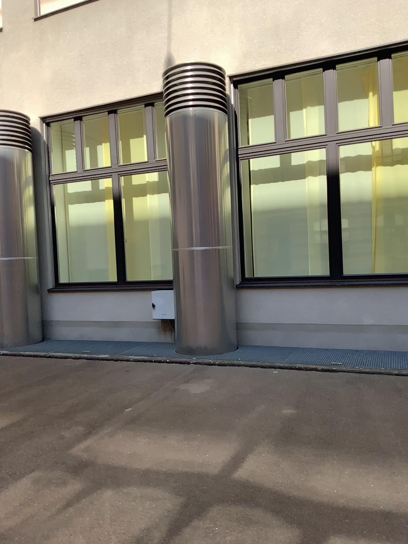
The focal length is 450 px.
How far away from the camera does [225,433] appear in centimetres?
327

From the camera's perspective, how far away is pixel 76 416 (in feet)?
12.3

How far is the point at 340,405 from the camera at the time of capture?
3662 mm

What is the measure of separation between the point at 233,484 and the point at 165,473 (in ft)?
1.42

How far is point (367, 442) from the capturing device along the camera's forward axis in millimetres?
3021

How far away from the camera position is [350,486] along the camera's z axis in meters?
2.50

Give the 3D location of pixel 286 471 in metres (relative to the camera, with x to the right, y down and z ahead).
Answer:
(0.49, 1.20, 2.69)

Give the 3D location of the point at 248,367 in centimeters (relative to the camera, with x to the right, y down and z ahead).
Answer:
(47, 105, 490)

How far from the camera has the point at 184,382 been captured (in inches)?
178

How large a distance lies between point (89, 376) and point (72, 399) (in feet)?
2.38

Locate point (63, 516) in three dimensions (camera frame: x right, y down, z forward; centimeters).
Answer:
(-73, 128, 235)

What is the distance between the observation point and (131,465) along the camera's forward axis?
2.87 metres

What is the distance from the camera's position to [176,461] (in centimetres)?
289

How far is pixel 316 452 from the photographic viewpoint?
291 cm
